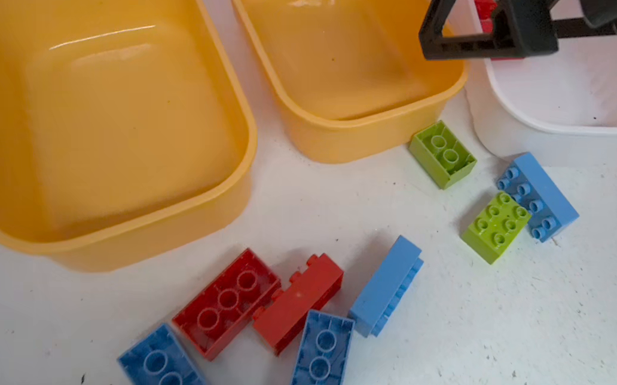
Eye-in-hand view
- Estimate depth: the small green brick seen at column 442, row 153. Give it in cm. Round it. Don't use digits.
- Thirty-four centimetres.
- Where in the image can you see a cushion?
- No cushion in this image.
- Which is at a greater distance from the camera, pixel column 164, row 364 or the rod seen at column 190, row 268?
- Not visible.
